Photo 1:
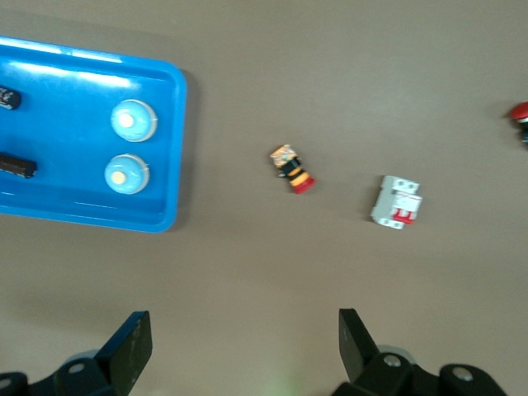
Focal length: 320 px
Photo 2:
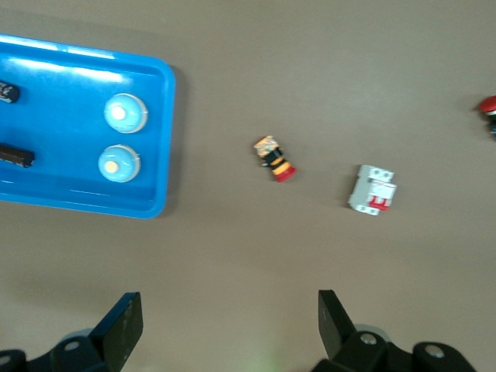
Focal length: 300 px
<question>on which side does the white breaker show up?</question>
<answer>right</answer>
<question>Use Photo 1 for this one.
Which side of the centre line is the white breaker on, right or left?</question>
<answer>right</answer>
